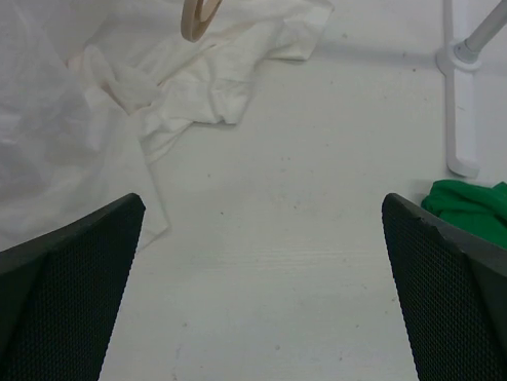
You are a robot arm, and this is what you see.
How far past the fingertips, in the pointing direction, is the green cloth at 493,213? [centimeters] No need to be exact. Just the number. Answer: 15
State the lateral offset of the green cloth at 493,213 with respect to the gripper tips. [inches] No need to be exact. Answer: 9 to the right
